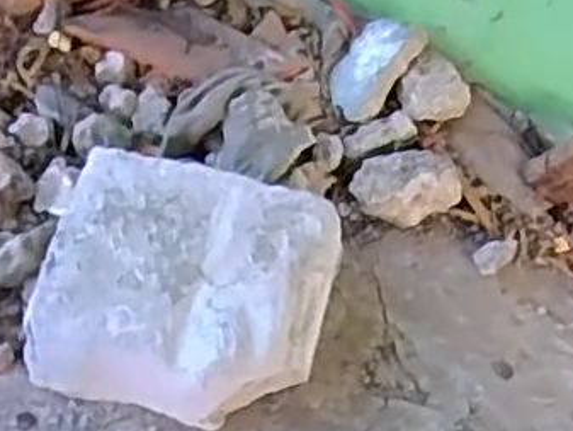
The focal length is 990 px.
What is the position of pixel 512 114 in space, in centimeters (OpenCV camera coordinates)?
(23.8, -10.6, 102.5)

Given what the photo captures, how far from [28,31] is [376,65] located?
1.184ft

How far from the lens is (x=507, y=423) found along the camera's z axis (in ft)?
2.777

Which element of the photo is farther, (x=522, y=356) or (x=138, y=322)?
(x=522, y=356)

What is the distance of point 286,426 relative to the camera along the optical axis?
2.744 ft

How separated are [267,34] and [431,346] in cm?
39.4

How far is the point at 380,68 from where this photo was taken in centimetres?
99.8

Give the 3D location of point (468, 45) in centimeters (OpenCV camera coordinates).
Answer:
(18.8, -17.6, 100.8)

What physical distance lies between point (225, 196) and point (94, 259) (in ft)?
0.403

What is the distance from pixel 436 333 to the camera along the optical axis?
2.933ft

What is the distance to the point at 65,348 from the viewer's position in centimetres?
77.9

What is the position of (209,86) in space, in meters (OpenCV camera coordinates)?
(-0.075, -0.127, 0.971)

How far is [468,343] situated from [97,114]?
42.0 cm

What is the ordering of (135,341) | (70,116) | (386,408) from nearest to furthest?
1. (135,341)
2. (386,408)
3. (70,116)

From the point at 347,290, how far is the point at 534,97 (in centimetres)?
29.1

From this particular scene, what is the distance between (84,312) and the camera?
2.558 feet

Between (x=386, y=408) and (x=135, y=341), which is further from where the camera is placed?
(x=386, y=408)

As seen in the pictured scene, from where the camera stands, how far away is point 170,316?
782 millimetres

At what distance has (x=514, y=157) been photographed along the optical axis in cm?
99.5

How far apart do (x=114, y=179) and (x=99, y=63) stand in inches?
8.63

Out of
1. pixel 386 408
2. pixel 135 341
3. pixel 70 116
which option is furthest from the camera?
pixel 70 116

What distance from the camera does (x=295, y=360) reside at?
0.801 m
